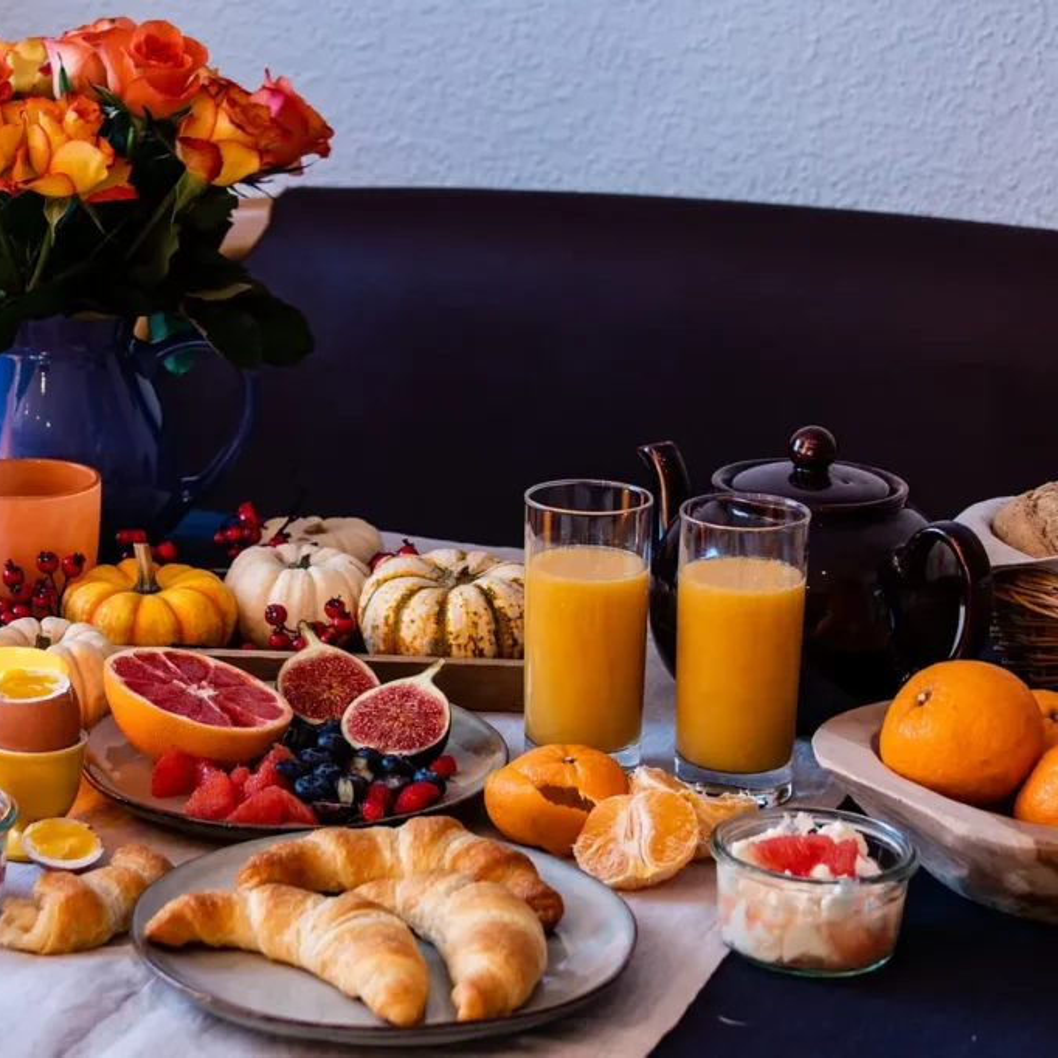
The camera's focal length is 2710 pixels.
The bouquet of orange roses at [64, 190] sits 153.9 centimeters from the camera.
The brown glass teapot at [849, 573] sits 140.3 centimeters from the camera.
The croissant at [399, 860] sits 125.9 centimeters from the camera.
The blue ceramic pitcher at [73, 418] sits 170.0 centimeters from the camera.
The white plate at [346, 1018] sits 115.1 centimeters from the camera.
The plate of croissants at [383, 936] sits 117.3 centimeters from the camera.
